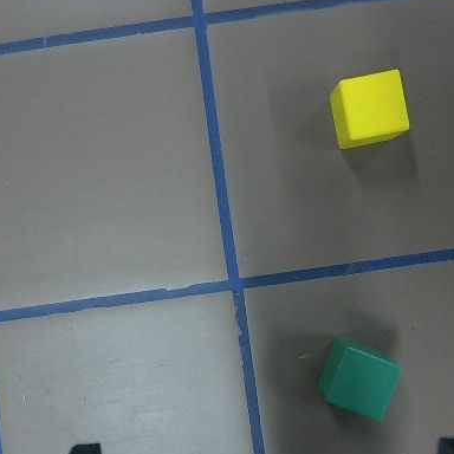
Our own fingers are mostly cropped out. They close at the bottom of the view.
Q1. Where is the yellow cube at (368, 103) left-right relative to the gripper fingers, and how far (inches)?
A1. Right: 4.0 in

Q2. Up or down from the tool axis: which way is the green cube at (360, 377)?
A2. Down

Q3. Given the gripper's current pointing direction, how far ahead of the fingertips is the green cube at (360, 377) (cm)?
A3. Roughly 27.9 cm

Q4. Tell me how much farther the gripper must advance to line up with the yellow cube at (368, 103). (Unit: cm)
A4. Roughly 29.7 cm

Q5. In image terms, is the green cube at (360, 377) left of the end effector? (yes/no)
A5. No

